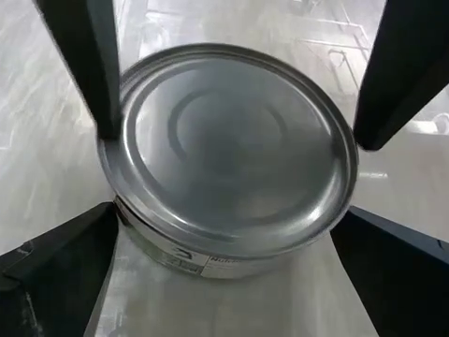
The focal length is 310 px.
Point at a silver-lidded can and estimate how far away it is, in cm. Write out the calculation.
Pixel: (228, 162)
Endpoints: (122, 127), (347, 205)
Size in the image = sqrt((347 - 122)^2 + (205 - 127)^2) = 238 px
Real size ≈ 7.4 cm
Distance = focal length * real size / size in the image = 310 * 7.4 / 238 = 9.6 cm
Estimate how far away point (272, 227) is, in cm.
8.7
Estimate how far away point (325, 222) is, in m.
0.088
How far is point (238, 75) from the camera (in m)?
0.115
